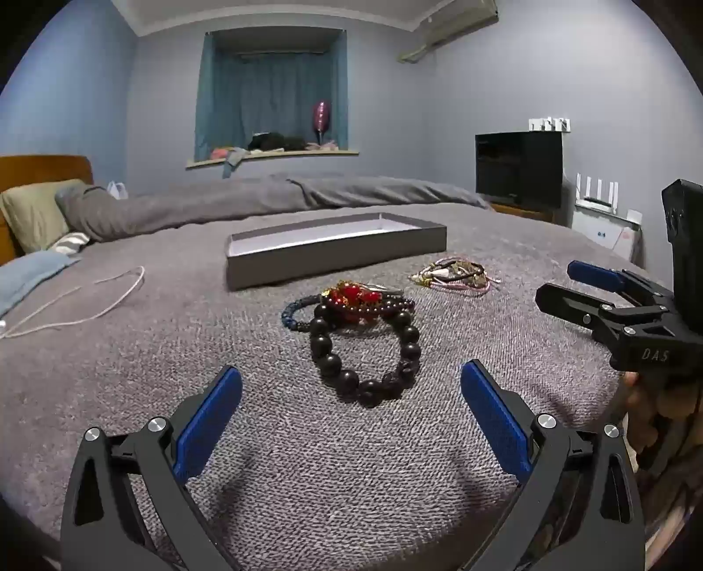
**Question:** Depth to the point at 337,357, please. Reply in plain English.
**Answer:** That's 6.5 inches.

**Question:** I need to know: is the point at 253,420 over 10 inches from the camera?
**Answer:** no

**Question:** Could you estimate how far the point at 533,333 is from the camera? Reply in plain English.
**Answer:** Roughly 7.7 inches.

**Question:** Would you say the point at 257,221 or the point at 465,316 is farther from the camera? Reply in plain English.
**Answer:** The point at 257,221, I'd say.

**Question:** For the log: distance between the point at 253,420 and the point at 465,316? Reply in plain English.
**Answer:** About 7.2 inches, straight-line.

